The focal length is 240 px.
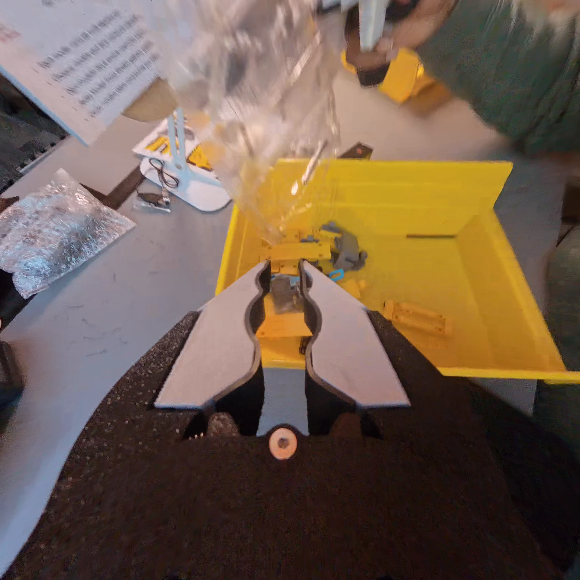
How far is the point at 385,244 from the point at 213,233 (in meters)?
0.239

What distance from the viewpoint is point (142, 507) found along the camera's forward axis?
4.3 cm

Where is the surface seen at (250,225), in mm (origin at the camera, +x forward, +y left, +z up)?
(266, 43, 71)

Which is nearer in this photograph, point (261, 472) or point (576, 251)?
point (261, 472)

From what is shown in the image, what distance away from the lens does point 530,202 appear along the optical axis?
13.95 inches

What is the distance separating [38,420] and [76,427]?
0.141 feet

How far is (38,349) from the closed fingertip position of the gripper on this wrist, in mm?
338

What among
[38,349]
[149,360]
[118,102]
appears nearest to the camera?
[149,360]

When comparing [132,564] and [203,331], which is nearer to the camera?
[132,564]

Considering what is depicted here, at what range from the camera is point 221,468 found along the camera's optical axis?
48 mm

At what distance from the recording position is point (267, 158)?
0.148 metres

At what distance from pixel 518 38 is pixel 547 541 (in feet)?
1.606

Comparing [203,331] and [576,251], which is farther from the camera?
[576,251]

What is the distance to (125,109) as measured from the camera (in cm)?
18.8

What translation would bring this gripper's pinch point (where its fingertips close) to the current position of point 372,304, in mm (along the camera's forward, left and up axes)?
(143, -100, -33)

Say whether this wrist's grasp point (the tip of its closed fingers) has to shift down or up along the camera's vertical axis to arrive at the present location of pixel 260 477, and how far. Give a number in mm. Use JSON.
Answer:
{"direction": "down", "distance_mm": 51}

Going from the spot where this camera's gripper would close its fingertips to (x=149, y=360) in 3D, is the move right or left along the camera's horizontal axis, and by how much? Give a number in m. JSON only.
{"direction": "left", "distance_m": 0.044}

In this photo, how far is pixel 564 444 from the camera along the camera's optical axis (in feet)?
0.758

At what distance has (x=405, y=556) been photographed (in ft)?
0.126

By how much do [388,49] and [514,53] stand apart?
169mm

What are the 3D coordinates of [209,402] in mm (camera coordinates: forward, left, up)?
(64, 21, -29)

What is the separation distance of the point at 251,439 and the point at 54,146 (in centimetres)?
206.8

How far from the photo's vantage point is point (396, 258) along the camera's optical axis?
32.1 cm

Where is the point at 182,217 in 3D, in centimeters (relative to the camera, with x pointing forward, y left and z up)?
(35.6, 15.8, 10.7)

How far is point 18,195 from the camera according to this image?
14.79 inches

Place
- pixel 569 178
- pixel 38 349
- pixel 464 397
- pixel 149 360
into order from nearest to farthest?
pixel 149 360 < pixel 464 397 < pixel 38 349 < pixel 569 178

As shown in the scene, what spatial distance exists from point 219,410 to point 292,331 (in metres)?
0.196
